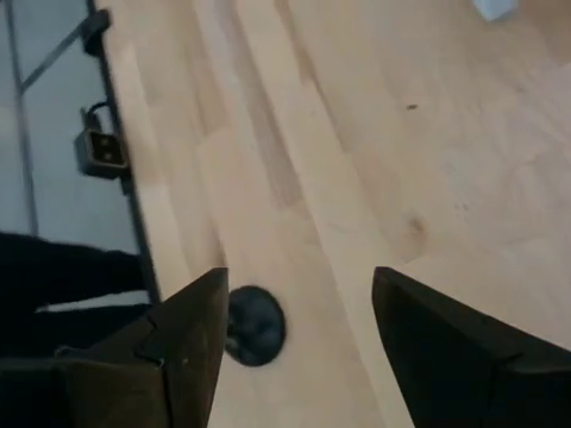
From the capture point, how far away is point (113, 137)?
424 millimetres

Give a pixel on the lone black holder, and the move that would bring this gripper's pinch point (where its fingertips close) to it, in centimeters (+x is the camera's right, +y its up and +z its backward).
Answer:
(257,323), offset (-2.7, -7.2, -21.1)

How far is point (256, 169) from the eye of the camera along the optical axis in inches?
13.80

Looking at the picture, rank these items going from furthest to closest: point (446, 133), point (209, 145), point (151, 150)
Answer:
point (151, 150) → point (209, 145) → point (446, 133)

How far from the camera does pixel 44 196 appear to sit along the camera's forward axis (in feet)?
6.918

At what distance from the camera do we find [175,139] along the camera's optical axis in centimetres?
40.5

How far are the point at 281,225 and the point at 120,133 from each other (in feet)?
0.818

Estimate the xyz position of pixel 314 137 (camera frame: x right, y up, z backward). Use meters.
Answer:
(0.024, 0.064, -0.325)

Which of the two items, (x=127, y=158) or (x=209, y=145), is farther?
(x=127, y=158)

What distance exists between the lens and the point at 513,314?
0.247 m

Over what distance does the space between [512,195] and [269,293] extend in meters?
0.193

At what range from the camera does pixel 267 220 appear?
1.117ft

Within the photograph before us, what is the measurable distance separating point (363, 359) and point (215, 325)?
0.749ft

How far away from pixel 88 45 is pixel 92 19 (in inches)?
1.30

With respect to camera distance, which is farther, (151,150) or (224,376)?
(151,150)

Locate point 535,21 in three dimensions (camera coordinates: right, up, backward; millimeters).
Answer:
(160, 123, -256)

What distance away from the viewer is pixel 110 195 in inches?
71.83

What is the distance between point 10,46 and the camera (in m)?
2.509
